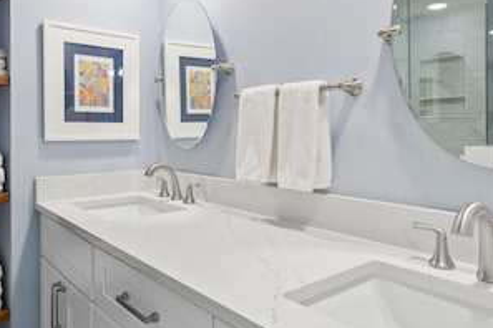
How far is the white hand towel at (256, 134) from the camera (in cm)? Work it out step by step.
Edge pixels: (258, 86), (254, 183)
Real size: about 34.0 cm
Apparent size = sqrt((258 - 254)^2 + (183 - 86)^2) = 97 px
Focal length: about 420 px
Depth = focal length * real size / apparent size = 420 * 34.0 / 97 = 147.2 cm
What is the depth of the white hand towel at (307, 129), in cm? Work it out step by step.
Edge pixels: (304, 81), (304, 191)
Real size: about 34.9 cm
Apparent size = 191 - 81 = 110 px
Depth = focal length * real size / apparent size = 420 * 34.9 / 110 = 133.3 cm
